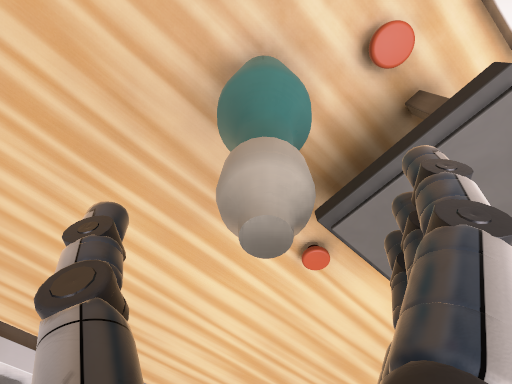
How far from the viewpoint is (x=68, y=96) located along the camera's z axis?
1.081 ft

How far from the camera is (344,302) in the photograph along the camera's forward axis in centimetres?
49.6

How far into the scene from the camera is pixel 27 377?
68.7cm

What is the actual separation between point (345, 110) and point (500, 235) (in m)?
0.296

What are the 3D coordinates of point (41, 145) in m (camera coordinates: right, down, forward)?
(-0.289, -0.063, 0.361)

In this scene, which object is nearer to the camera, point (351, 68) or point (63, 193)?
point (351, 68)

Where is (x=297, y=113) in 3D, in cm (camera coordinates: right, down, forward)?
(2.3, -4.4, 14.9)

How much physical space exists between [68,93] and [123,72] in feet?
0.254

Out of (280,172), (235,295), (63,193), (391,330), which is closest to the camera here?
(280,172)

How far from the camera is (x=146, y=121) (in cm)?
34.2

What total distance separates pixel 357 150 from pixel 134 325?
0.535m

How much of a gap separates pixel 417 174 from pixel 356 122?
0.254 meters

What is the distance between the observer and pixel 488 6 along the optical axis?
0.273 metres

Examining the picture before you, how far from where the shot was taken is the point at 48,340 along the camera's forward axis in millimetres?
68

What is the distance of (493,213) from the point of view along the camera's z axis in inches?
2.71

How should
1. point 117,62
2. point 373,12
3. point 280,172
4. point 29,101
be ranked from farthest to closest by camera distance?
point 29,101
point 117,62
point 373,12
point 280,172

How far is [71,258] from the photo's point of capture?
0.096 meters

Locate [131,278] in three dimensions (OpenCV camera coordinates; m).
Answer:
(-0.223, 0.155, 0.479)

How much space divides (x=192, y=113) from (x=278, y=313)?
15.63 inches

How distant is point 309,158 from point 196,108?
160mm

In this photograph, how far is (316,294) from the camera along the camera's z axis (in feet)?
1.599

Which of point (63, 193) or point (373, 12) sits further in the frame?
point (63, 193)

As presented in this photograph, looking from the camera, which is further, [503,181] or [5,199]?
[5,199]
